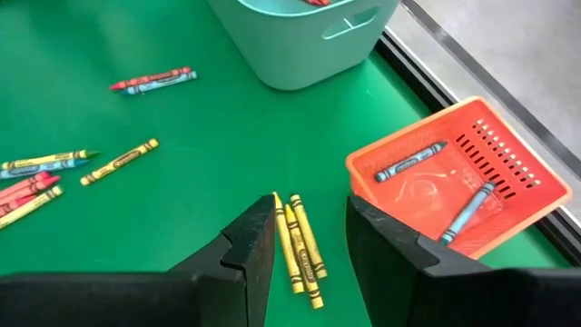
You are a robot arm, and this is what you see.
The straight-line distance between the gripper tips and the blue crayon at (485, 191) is 248 mm.
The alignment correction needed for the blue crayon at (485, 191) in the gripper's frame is 178 mm right and 70 mm down.
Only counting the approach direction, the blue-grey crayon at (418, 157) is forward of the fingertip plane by 185 mm.
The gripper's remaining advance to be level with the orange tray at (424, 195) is 161 mm.
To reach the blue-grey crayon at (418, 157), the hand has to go right.
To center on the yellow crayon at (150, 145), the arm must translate left.
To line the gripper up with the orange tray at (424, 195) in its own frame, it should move 122 mm right and 77 mm down.
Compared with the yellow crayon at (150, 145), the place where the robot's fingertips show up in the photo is lower.
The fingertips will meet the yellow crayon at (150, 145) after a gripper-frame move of 153 mm left, 36 mm down and 193 mm forward.
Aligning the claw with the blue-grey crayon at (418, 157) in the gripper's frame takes 121 mm right and 46 mm down.
